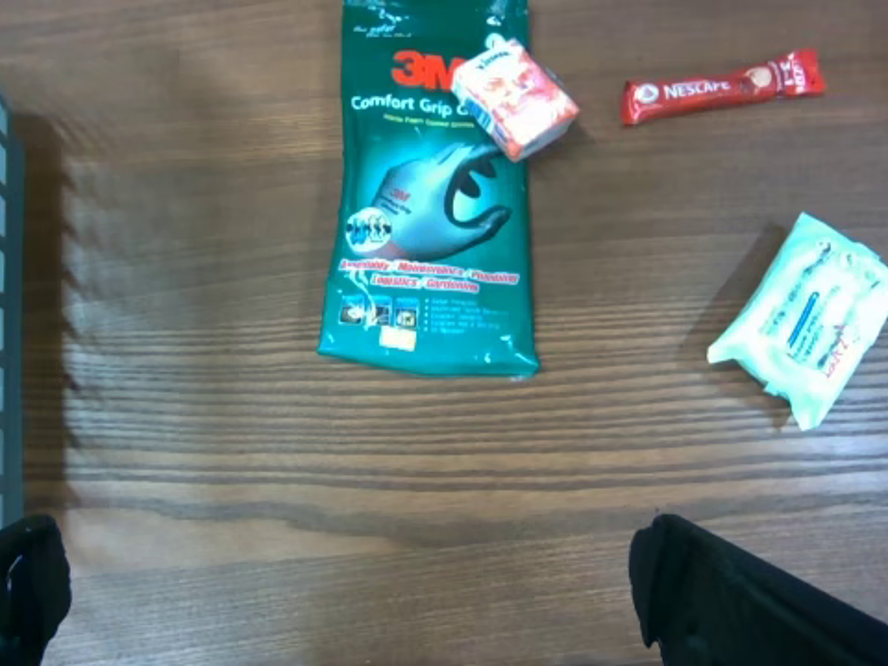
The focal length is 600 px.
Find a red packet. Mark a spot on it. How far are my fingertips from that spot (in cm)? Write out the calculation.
Where the fingertips would meet: pixel (353, 546), depth: about 9.5 cm
Red packet: pixel (787, 76), depth: about 43.4 cm
Forward = object depth - fingertip depth = 43.4 - 9.5 = 33.9 cm
Right of the fingertips: about 31.3 cm
Down from the fingertips: about -22.2 cm
Straight-line distance = sqrt(forward^2 + right^2 + down^2) = sqrt(33.9^2 + 31.3^2 + (-22.2)^2) = 51.2 cm
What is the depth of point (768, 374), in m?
0.366
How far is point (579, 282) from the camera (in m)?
0.407
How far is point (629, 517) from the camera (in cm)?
37.0
